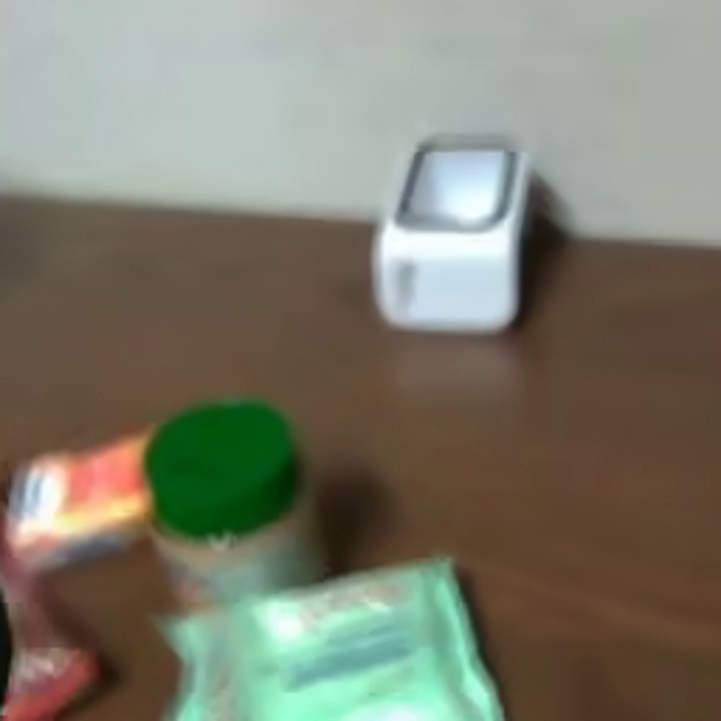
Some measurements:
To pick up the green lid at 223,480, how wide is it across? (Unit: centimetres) Probably around 5.6 cm.
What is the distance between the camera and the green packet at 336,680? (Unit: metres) Estimated at 0.334 m.
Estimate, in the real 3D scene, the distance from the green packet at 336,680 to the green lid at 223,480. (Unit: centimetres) Straight line: 8.5 cm.
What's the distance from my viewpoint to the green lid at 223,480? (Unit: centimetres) About 34.7 cm.
